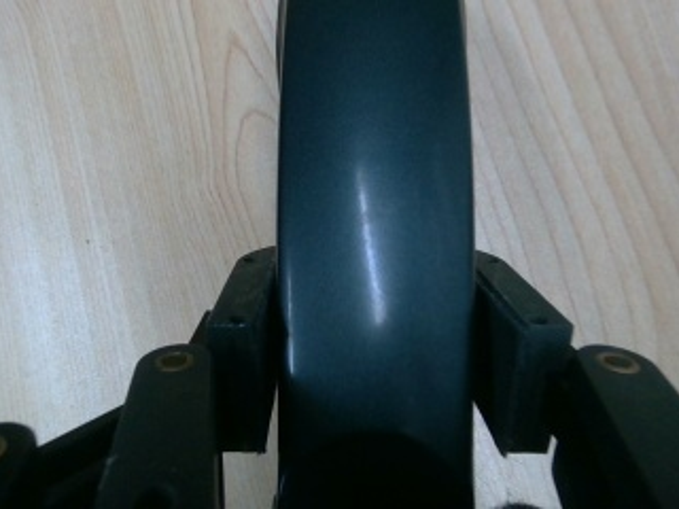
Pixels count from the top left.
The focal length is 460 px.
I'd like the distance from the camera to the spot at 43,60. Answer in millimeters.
171
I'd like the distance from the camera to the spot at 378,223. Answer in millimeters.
77
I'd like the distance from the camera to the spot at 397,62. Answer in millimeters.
79
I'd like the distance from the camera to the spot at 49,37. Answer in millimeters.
172
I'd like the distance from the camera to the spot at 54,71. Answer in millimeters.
171
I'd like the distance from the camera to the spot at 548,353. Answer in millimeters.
71
